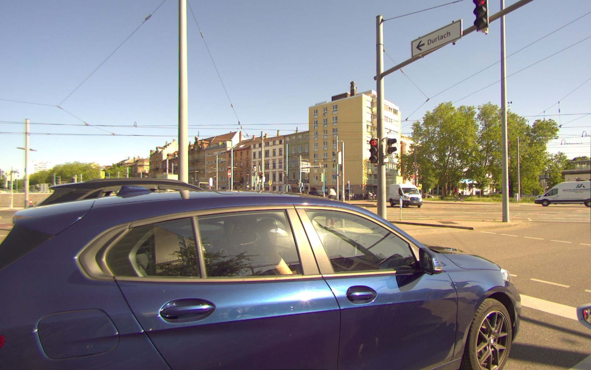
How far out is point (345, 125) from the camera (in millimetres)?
70425

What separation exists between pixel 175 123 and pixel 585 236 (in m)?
13.4

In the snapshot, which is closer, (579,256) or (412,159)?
(579,256)

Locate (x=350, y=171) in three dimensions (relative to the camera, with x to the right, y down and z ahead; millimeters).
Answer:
(12084, -3428, 69528)

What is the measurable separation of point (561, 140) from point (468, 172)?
41.4 m

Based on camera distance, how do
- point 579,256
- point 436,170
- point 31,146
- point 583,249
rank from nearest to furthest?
point 579,256 → point 583,249 → point 31,146 → point 436,170

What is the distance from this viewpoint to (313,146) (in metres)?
77.6

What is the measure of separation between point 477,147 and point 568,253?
7181 centimetres

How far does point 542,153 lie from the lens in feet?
206

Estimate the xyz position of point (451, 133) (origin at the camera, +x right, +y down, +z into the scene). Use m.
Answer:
(29.86, -9.99, 58.90)

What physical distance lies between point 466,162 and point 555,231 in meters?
56.5

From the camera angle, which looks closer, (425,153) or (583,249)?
(583,249)

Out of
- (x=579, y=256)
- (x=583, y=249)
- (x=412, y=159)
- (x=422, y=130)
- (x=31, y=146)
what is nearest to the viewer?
(x=579, y=256)

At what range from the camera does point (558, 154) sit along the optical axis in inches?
2536

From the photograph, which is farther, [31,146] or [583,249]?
[31,146]

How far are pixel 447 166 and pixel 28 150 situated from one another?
64690 millimetres

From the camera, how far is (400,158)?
69083 mm

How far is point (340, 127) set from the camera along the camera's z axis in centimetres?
7155

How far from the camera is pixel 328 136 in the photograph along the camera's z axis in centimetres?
7379

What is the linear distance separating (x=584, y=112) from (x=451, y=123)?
4572cm

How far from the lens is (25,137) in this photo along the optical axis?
82.4 feet

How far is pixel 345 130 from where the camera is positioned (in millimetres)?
70496

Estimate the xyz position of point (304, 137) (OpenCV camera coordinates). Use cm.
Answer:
(167, -1249, 7938)
